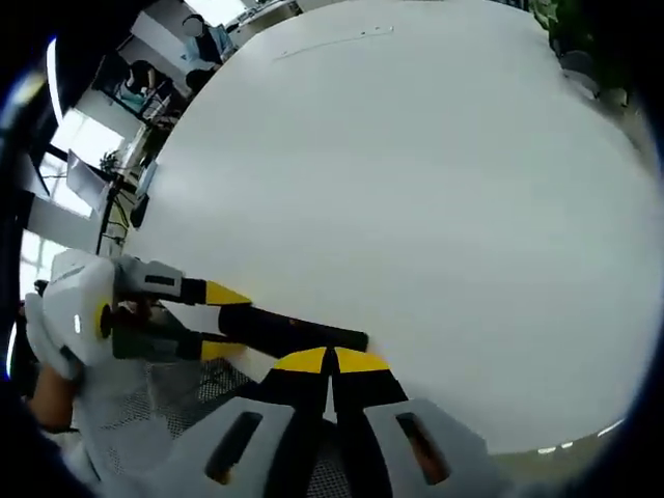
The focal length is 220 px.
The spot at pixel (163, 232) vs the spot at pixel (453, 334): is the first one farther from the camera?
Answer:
yep
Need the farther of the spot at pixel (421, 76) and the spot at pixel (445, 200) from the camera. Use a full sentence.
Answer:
When the spot at pixel (421, 76) and the spot at pixel (445, 200) are compared by camera distance, the farther is the spot at pixel (421, 76).
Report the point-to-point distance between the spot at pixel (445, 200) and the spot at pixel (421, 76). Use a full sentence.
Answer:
Measured in 3D, the distance from the spot at pixel (445, 200) to the spot at pixel (421, 76) is 18.3 centimetres.
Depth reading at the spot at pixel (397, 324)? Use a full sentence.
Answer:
The distance from the camera to the spot at pixel (397, 324) is 14.3 centimetres.
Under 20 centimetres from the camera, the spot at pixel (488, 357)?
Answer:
yep
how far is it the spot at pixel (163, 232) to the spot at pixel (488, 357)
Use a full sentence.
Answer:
The estimated distance from the spot at pixel (488, 357) to the spot at pixel (163, 232) is 48.5 centimetres.
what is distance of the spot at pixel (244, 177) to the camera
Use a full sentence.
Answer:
The spot at pixel (244, 177) appears at a camera distance of 25.4 centimetres.
